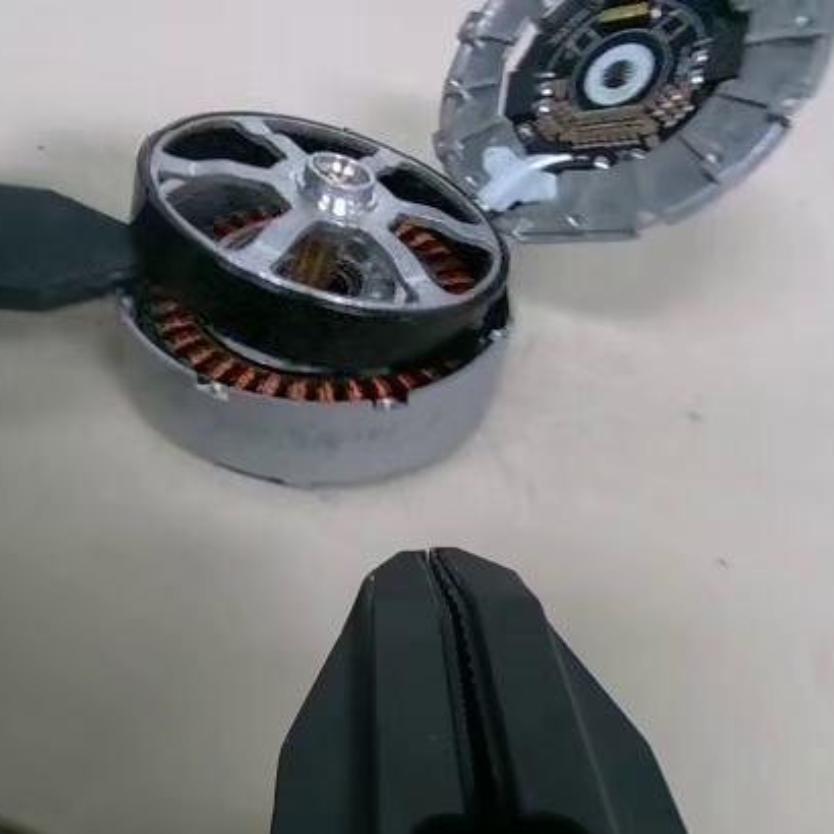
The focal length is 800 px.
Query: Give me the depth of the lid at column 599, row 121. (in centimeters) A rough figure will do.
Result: 19 cm
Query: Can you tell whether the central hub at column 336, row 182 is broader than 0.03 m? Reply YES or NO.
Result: NO
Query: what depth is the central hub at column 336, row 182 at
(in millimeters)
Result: 181 mm
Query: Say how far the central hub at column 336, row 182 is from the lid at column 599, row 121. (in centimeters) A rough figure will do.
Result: 6 cm
